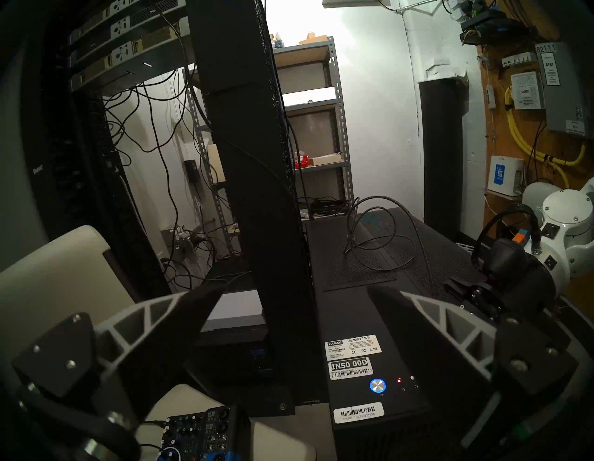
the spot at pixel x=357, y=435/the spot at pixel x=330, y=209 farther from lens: The spot at pixel x=330, y=209.
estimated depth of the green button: Not found.
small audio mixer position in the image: x=198, y=435
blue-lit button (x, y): x=377, y=385
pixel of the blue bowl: Not in this picture.
